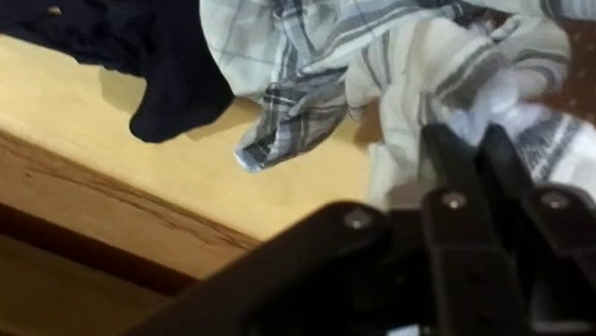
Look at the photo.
At what distance from the camera does pixel (29, 138) appear in cm? Return JSON. Answer: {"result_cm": 65.2}
Looking at this photo, what's the depth of pixel (358, 308) in cm? Return JSON. Answer: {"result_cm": 12.4}
How far into the scene is pixel (249, 218), counting from the camera in cm? Return JSON. Answer: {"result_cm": 68.2}
Q: distance between pixel (286, 200) and pixel (460, 212) in cm? Return JSON. Answer: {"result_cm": 55.5}
i need the depth for pixel (124, 255)
Report lengths in cm. Return JSON. Answer: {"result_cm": 118.6}
